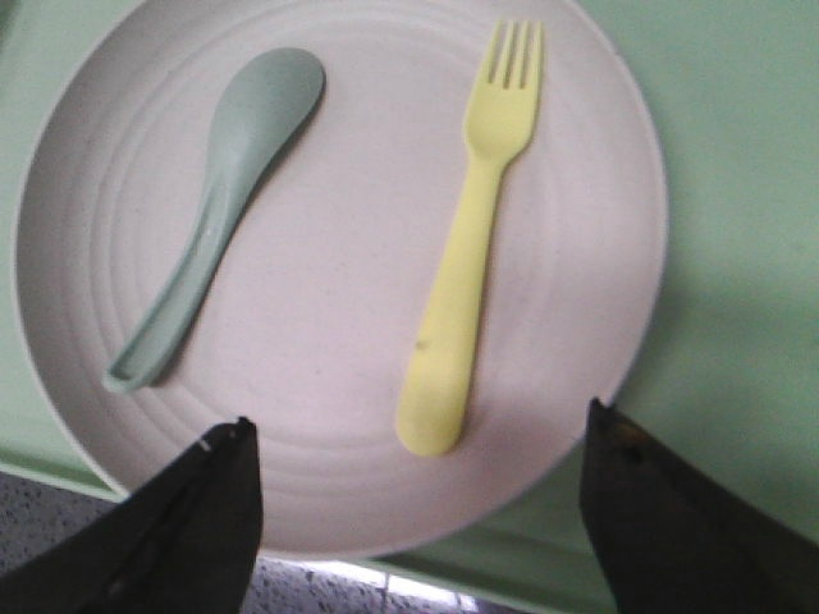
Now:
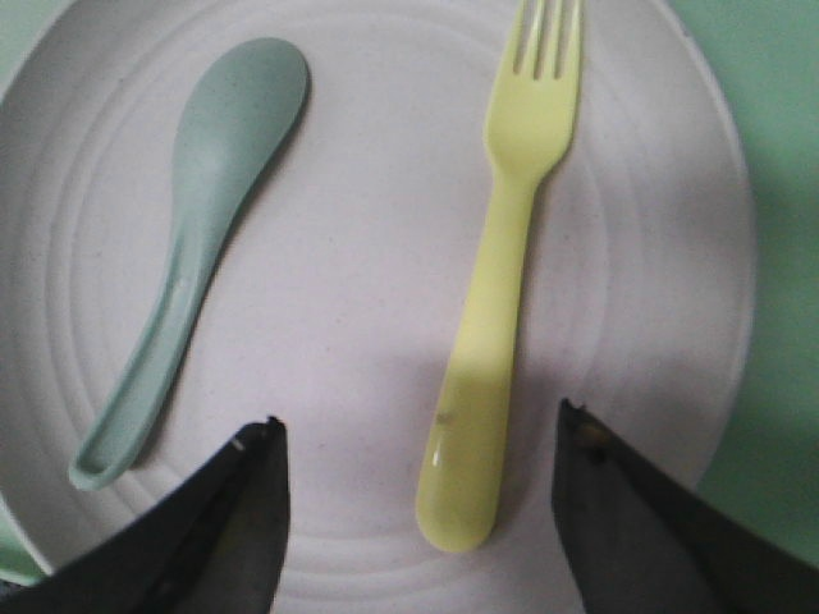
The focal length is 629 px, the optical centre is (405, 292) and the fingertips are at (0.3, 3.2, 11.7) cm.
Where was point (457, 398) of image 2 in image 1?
[433, 329]
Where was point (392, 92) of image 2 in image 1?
[391, 94]
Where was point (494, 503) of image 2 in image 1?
[461, 416]
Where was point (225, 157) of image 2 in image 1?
[253, 133]
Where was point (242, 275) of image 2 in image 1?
[259, 230]
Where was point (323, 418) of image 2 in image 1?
[320, 349]
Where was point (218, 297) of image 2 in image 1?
[238, 247]
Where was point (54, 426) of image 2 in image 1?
[89, 346]
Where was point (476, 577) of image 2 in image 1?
[443, 476]
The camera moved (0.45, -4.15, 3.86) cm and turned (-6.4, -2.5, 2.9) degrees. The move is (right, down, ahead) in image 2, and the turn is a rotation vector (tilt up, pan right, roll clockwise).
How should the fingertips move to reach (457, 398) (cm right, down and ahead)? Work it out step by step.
Same point in image 1: (433, 329)
Lens distortion: small
Corrected for the turn = (433, 329) rotated by (6.4, 2.5, -2.9) degrees = (461, 257)
Shift in y = 257 - 398 = -141 px
Pixels from centre = 257 - 292 = -35 px
Depth = (focal length * move down - pixels from centre * move ahead) / shift = (629 * (-4.15) - (-35) * 3.86) / (-141) = (-2610.35 - (-135.1)) / (-141) = -2475.25 / (-141) = 17.6 cm
Right of the camera = (x - centre x) * depth / focal length = (457 - 405) * 17.6 / 629 = 1.5 cm
Down from the camera = (y - centre y) * depth / focal length = (398 - 292) * 17.6 / 629 = 3.0 cm
From the fingertips = (right, down, depth) - fingertips = (1.5, 3.0, 17.6) - (0.3, 3.2, 11.7) = (1.2, -0.2, 5.9) cm
Between the fingers? no
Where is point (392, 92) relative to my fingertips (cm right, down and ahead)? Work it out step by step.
Same point in image 1: (391, 94)
Lens distortion: small
Corrected for the turn = (391, 94) rotated by (6.4, 2.5, -2.9) degrees = (406, 14)
Shift in y = 14 - 92 = -78 px
Pixels from centre = 14 - 292 = -278 px
Depth = (focal length * move down - pixels from centre * move ahead) / shift = (629 * (-4.15) - (-278) * 3.86) / (-78) = (-2610.35 - (-1073.08)) / (-78) = -1537.27 / (-78) = 19.7 cm
Right of the camera = (x - centre x) * depth / focal length = (392 - 405) * 19.7 / 629 = -0.4 cm
Down from the camera = (y - centre y) * depth / focal length = (92 - 292) * 19.7 / 629 = -6.3 cm
From the fingertips = (right, down, depth) - fingertips = (-0.4, -6.3, 19.7) - (0.3, 3.2, 11.7) = (-0.7, -9.5, 8.0) cm
Between the fingers? no
